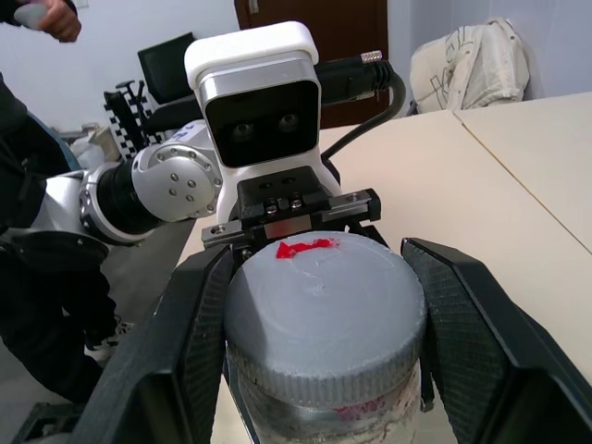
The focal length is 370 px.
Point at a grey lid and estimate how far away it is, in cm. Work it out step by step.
Pixel: (324, 323)
Opposite edges: (226, 313), (424, 324)
Apparent size = sqrt((424 - 226)^2 + (324 - 313)^2) = 198 px
Actual size: about 4.3 cm
Distance from the camera = focal length * actual size / apparent size = 370 * 4.3 / 198 = 8.0 cm
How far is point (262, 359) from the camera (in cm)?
7.3
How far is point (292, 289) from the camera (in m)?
0.085
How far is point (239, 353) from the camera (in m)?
0.077
